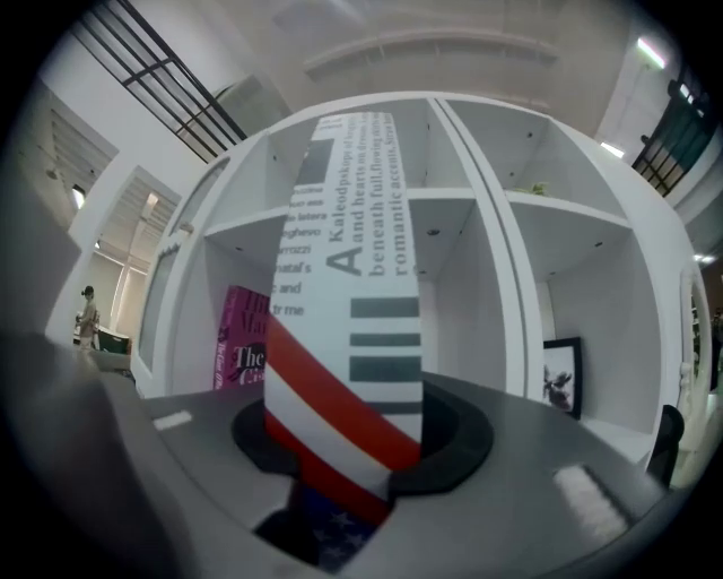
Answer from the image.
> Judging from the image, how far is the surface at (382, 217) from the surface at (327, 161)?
Around 5.2 centimeters
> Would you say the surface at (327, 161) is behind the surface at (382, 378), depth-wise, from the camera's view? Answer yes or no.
Yes
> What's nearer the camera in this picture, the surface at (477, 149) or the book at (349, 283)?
The book at (349, 283)
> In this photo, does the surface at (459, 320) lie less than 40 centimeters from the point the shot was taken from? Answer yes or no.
Yes
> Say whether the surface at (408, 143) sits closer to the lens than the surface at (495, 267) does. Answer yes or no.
No
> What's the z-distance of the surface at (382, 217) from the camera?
Around 6.7 centimeters
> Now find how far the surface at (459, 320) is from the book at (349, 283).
Around 19.4 centimeters
